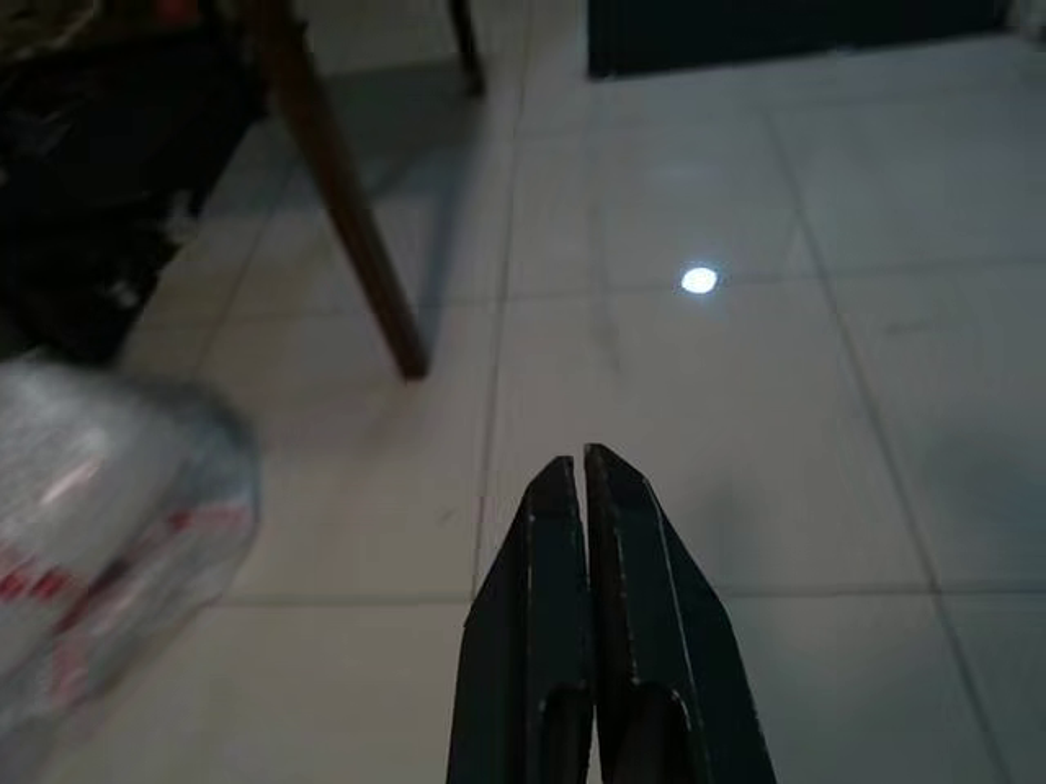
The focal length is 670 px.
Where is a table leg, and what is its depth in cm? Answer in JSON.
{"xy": [270, 44], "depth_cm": 69.3}
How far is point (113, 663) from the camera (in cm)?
83.7
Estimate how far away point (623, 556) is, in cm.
8.0
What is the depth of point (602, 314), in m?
1.123
